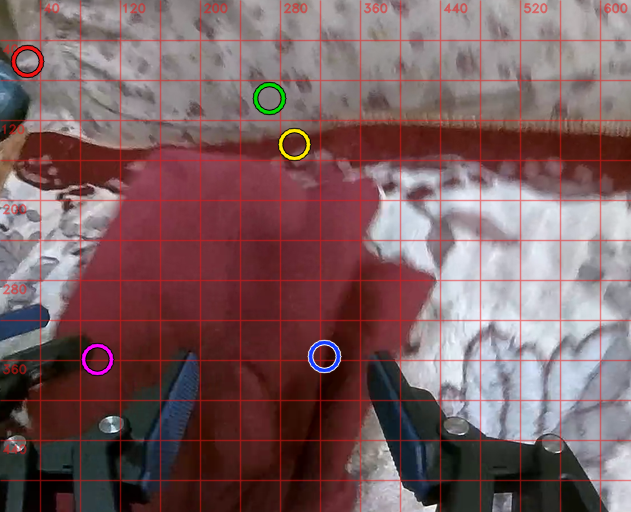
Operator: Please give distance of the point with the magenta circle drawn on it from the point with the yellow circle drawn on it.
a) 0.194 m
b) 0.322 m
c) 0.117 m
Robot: b)
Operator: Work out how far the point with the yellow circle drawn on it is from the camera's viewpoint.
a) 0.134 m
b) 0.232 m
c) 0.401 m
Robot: c)
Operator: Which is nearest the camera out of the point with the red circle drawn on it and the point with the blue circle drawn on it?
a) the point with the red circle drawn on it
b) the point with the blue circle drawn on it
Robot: b)
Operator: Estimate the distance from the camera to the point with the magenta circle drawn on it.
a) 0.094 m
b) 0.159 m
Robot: b)
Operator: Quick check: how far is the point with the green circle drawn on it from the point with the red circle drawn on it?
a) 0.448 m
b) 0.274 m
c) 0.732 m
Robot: c)
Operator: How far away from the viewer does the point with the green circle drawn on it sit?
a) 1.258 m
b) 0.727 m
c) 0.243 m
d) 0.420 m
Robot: d)
